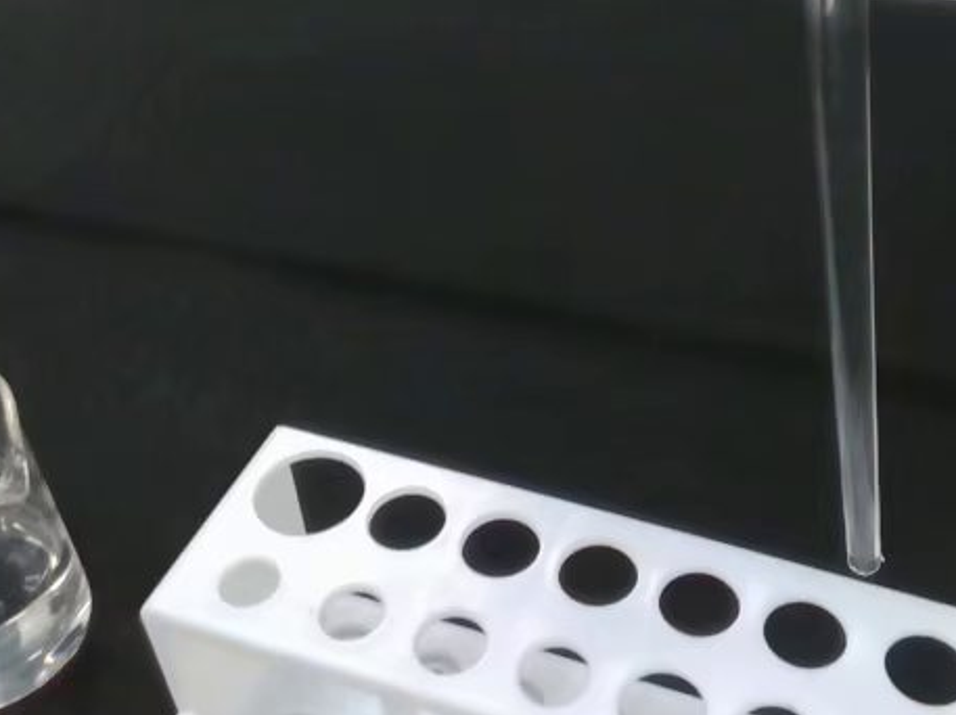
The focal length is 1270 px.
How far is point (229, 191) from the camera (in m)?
0.630
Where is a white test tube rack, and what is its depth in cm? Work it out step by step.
Pixel: (567, 630)
Opposite edges: (153, 589), (894, 589)
Size in the image = 894 − 153 = 741 px
Real size ≈ 19.8 cm
Distance = focal length × real size / size in the image = 1270 × 19.8 / 741 = 33.9 cm
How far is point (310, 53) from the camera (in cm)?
73.1
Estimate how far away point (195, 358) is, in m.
0.540
